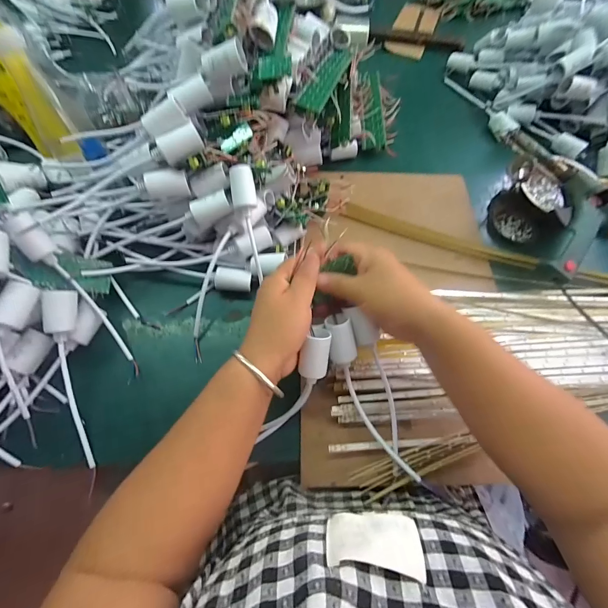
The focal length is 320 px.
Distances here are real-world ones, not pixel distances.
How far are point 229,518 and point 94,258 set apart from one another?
34.0 cm

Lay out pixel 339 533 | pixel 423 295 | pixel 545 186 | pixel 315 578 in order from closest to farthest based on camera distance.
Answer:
pixel 315 578 < pixel 339 533 < pixel 423 295 < pixel 545 186

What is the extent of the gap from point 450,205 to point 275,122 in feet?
0.944

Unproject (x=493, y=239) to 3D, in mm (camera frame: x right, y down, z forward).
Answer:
(281, -95, 472)

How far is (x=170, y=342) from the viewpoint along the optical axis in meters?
0.389

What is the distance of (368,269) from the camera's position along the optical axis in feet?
0.981

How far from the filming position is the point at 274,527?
22.0cm

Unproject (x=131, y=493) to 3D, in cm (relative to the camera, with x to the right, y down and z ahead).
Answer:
(-13.2, 14.6, 24.6)

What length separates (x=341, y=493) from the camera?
0.330 m

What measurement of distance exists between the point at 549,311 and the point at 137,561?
49.6 centimetres

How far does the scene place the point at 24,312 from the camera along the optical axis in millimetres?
323

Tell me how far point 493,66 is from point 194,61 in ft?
1.861

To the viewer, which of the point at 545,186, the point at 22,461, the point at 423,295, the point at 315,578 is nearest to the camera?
the point at 315,578

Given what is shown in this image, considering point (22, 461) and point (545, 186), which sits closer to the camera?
point (22, 461)

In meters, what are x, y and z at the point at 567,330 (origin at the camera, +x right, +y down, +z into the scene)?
(0.316, 0.032, 0.383)

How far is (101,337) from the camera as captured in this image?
37.6cm

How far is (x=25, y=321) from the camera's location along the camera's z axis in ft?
1.062

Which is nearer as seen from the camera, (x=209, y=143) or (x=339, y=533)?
(x=339, y=533)

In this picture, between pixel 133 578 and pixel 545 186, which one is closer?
pixel 133 578

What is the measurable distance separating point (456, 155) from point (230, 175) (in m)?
0.438

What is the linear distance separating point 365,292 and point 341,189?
0.730ft

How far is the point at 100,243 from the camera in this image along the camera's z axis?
0.408 metres

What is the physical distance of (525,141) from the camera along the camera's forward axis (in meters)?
0.416
